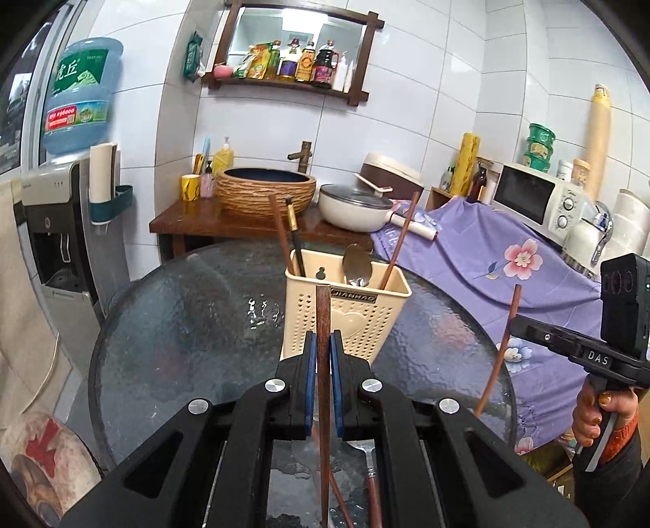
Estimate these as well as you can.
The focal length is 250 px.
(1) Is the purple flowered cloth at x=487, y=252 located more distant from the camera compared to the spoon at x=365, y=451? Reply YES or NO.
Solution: YES
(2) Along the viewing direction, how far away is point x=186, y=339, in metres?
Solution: 0.340 m from the camera.
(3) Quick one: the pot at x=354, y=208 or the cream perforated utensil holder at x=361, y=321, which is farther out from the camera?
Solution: I think the pot.
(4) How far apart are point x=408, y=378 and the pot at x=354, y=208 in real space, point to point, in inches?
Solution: Just about 23.7 in.
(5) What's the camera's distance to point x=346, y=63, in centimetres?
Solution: It's 84.2 cm away.
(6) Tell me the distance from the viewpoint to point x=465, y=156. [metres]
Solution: 1.046 m or so.
